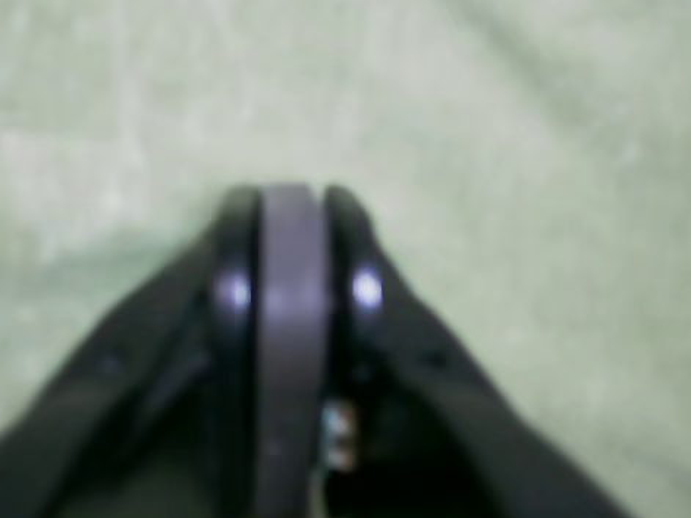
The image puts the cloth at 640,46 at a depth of 6.0 in.
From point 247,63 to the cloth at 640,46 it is 2.9 in.
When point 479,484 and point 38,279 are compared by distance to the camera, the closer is point 479,484.
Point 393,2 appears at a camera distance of 5.4 in.
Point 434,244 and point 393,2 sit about 1.6 in from each other.
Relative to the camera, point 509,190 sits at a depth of 5.6 in.
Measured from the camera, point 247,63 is 5.1 in away.
